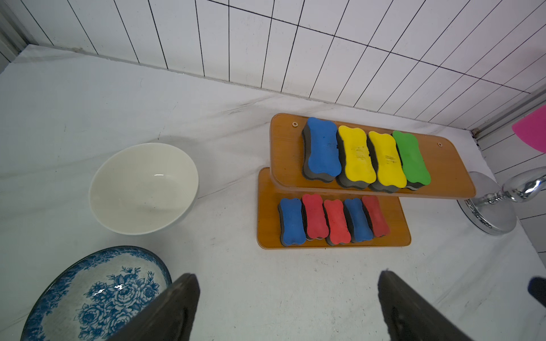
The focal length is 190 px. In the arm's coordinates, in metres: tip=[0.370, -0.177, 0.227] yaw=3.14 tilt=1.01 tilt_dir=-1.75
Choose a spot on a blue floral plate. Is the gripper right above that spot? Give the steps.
Blue floral plate: at (101, 291)
Spot straight below the gripper: (242, 284)
Offset right in the picture ~ -0.162 m
Offset up in the picture ~ -0.006 m
Picture right, in the arm's axes = (cos(yaw), sin(yaw)) = (cos(3.14), sin(3.14)) = (-1.000, 0.002)
Picture up, in the arm's axes = (-sin(yaw), cos(yaw)) = (-0.002, -1.000)
Move = offset right * picture right + offset up * picture up = -0.162 * (-1.000, 0.002) + (-0.006) * (-0.002, -1.000) = (0.162, 0.006) m
Target = tip + move = (0.370, -0.177) + (0.162, 0.006) = (0.532, -0.171) m
Length of the move = sqrt(0.162**2 + 0.006**2) = 0.162 m
Lined up (within 0.02 m)? 0.162 >= 0.02, so no
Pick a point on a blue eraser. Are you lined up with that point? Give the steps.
Blue eraser: at (293, 232)
Spot straight below the gripper: (242, 284)
Offset right in the picture ~ 0.067 m
Offset up in the picture ~ 0.065 m
Picture right, in the arm's axes = (cos(yaw), sin(yaw)) = (cos(3.14), sin(3.14)) = (-1.000, 0.002)
Picture up, in the arm's axes = (-sin(yaw), cos(yaw)) = (-0.002, -1.000)
Move = offset right * picture right + offset up * picture up = 0.067 * (-1.000, 0.002) + 0.065 * (-0.002, -1.000) = (-0.067, -0.065) m
Target = tip + move = (0.370, -0.177) + (-0.067, -0.065) = (0.303, -0.242) m
Length of the move = sqrt((-0.067)**2 + (-0.065)**2) = 0.093 m
Lined up (within 0.02 m)? 0.093 >= 0.02, so no
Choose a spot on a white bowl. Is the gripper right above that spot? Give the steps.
White bowl: at (143, 191)
Spot straight below the gripper: (242, 284)
Offset right in the picture ~ -0.159 m
Offset up in the picture ~ 0.116 m
Picture right, in the arm's axes = (cos(yaw), sin(yaw)) = (cos(3.14), sin(3.14)) = (-1.000, 0.002)
Picture up, in the arm's axes = (-sin(yaw), cos(yaw)) = (-0.002, -1.000)
Move = offset right * picture right + offset up * picture up = -0.159 * (-1.000, 0.002) + 0.116 * (-0.002, -1.000) = (0.159, -0.116) m
Target = tip + move = (0.370, -0.177) + (0.159, -0.116) = (0.529, -0.293) m
Length of the move = sqrt(0.159**2 + (-0.116)**2) = 0.197 m
Lined up (within 0.02 m)? 0.197 >= 0.02, so no
